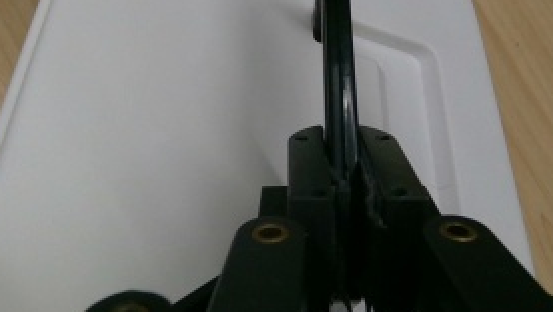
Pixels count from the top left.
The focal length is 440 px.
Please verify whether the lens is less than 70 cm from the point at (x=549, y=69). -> yep
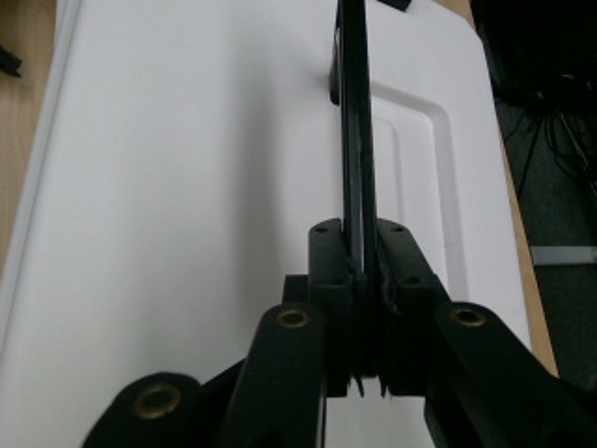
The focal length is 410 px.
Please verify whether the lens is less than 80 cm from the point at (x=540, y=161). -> nope
